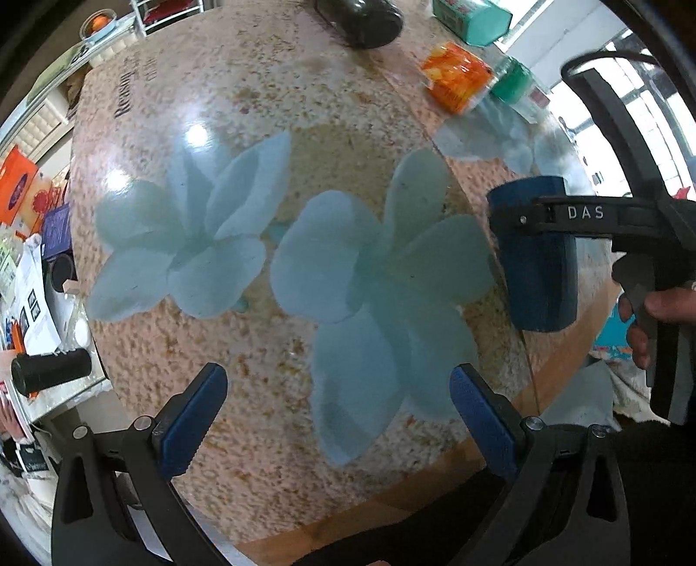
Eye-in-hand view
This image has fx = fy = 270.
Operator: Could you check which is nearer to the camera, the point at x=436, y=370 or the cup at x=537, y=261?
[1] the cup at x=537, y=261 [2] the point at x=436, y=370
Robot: [1] the cup at x=537, y=261
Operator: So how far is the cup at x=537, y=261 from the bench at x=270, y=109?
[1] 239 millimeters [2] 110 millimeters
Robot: [1] 239 millimeters
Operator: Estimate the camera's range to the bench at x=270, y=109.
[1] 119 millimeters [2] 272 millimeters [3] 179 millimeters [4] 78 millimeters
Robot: [3] 179 millimeters
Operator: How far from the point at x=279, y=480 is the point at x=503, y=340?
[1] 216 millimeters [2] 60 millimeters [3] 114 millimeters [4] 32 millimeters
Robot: [1] 216 millimeters
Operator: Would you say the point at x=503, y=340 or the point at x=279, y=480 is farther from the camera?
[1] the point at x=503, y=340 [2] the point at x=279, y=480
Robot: [1] the point at x=503, y=340
